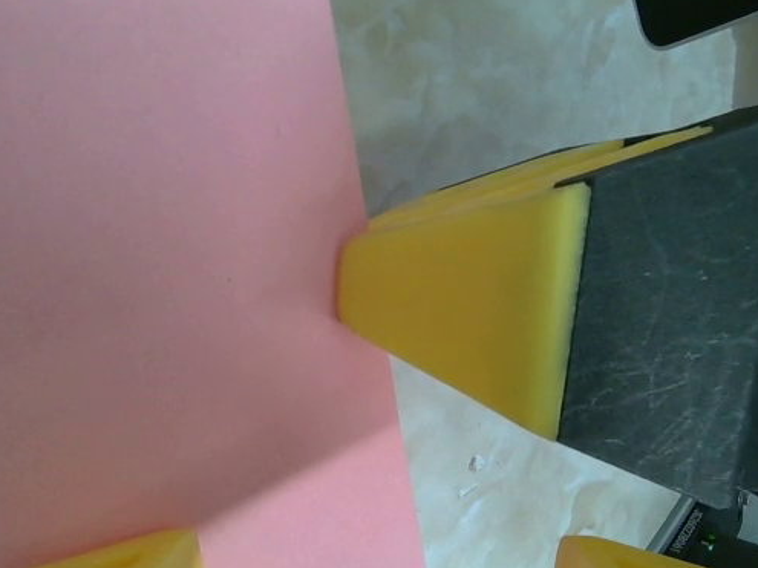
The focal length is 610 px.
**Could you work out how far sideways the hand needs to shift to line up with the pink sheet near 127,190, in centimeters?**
3.4 cm left

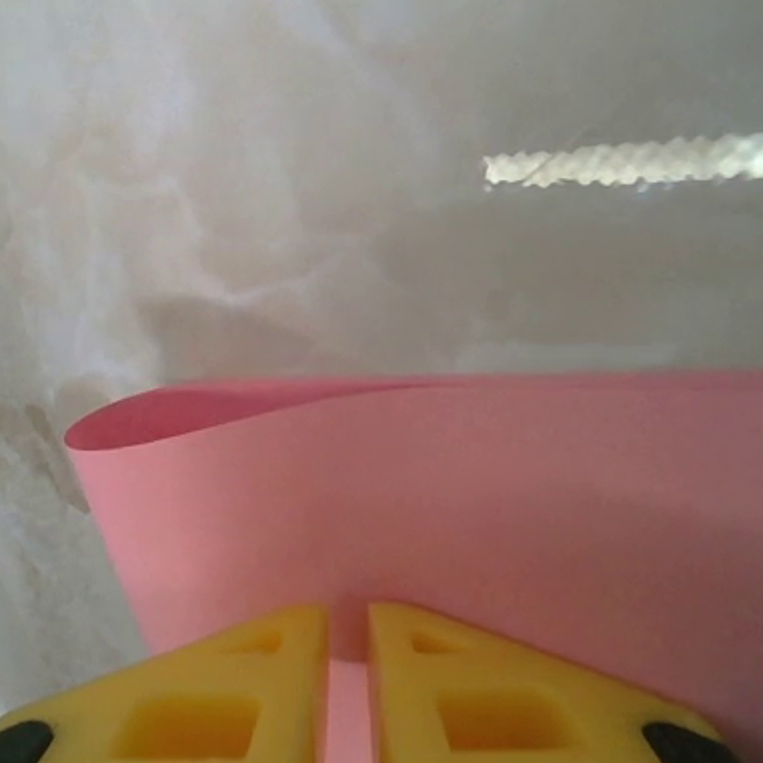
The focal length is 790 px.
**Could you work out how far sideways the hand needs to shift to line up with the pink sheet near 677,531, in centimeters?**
2.6 cm right

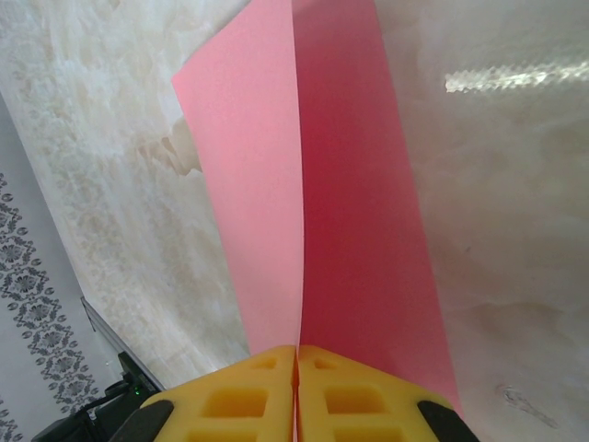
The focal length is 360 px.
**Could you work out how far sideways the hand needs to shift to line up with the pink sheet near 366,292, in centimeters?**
2.2 cm right

